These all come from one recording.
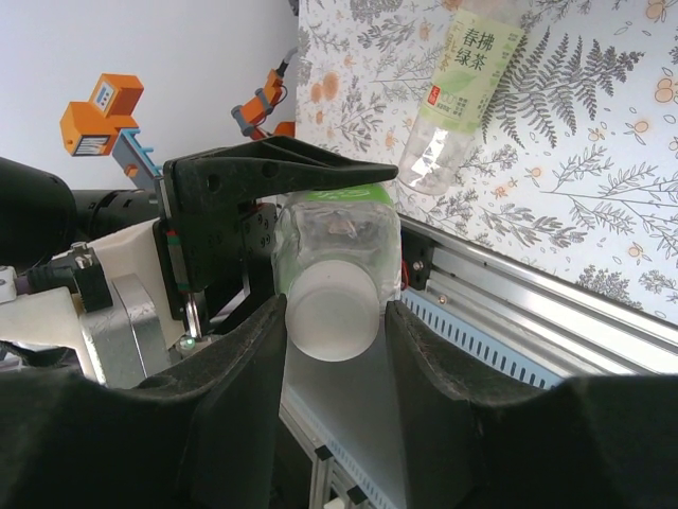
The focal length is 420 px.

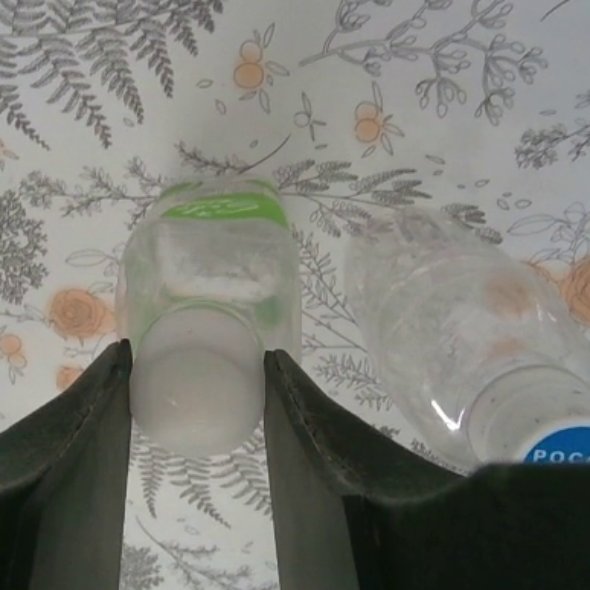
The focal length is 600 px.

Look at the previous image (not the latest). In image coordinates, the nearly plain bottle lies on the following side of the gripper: right.
